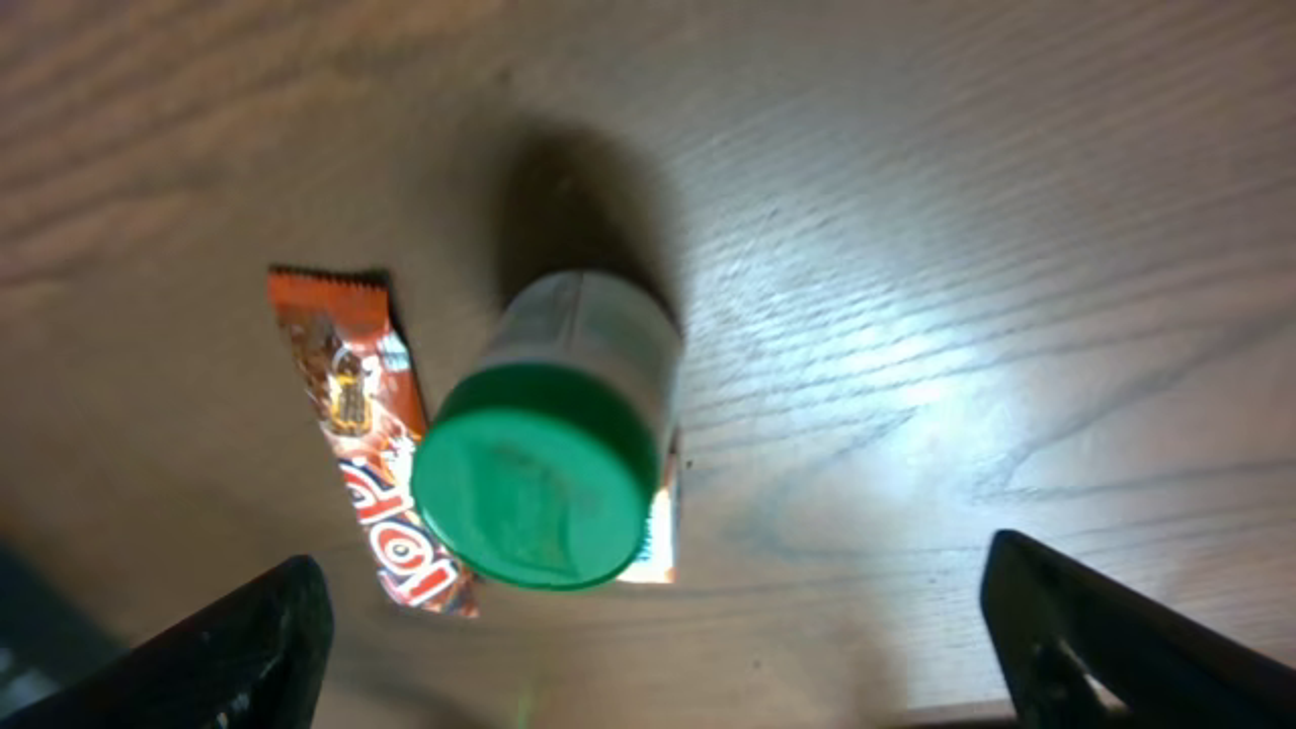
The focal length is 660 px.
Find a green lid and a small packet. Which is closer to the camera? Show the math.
Green lid: pixel (533, 484), depth ≈ 17.0 cm
Small packet: pixel (331, 306), depth ≈ 24.5 cm
Comparison: 17.0 < 24.5
Closer to the camera: green lid
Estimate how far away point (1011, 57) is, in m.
0.175
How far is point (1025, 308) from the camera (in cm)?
21.1
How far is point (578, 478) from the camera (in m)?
0.166
